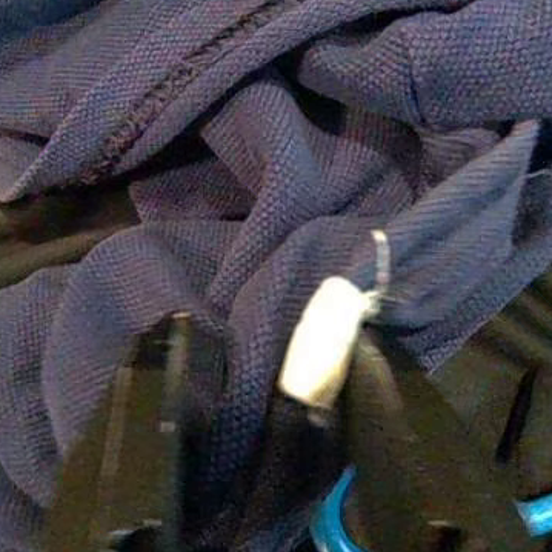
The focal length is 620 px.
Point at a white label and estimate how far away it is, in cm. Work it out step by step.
Position in the image: (322, 340)
Endpoints: (303, 402), (345, 279)
Apparent size = sqrt((345 - 303)**2 + (402 - 279)**2) = 130 px
True size ~ 1.8 cm
Distance = focal length * true size / apparent size = 620 * 1.8 / 130 = 8.6 cm
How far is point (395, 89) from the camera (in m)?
0.097
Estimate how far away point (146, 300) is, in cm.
10.8
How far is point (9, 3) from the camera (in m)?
0.118
